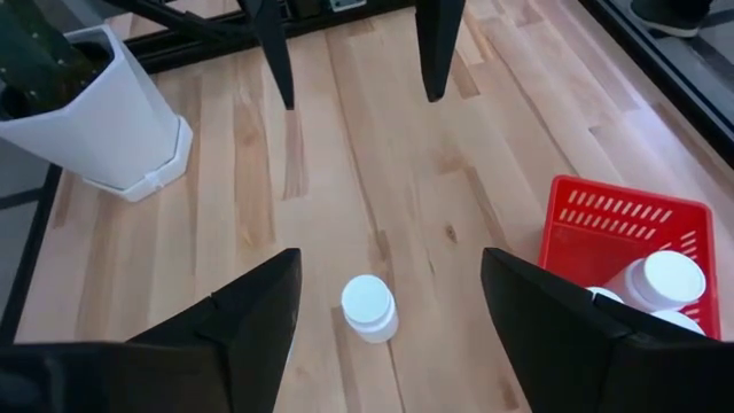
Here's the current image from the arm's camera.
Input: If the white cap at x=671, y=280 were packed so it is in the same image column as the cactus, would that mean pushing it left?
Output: Yes
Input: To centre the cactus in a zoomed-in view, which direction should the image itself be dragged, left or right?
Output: Right
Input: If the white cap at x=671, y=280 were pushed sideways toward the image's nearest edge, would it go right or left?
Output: Right
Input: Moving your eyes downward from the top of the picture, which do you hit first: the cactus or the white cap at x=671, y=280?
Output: The cactus
